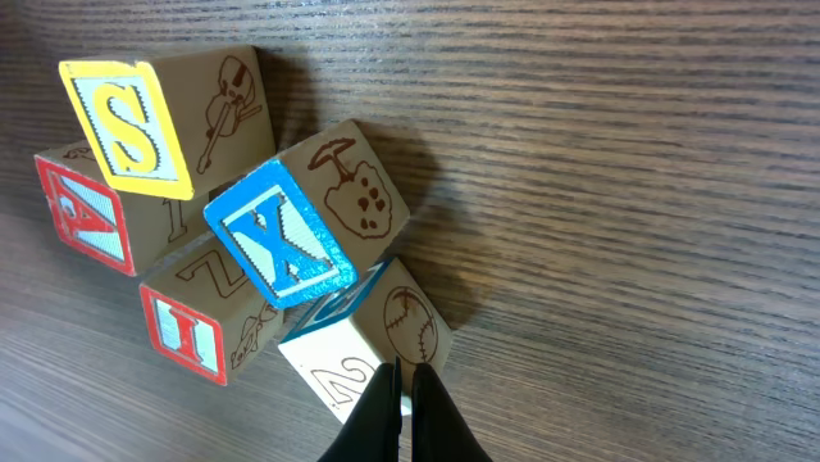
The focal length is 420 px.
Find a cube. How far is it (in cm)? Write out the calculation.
Pixel: (172, 107)
Endpoints: (162, 54), (174, 197)
Size in pixels = √((174 − 162)² + (197 − 54)²) = 144 px
True size ≈ 3.0 cm
Distance from the camera = focal length × true size ÷ size in pixels = 420 × 3.0 ÷ 144 = 8.8 cm
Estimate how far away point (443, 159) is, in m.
0.098
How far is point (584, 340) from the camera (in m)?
0.108
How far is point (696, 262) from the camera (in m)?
0.089
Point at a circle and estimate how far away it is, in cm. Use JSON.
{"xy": [411, 327], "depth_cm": 10.8}
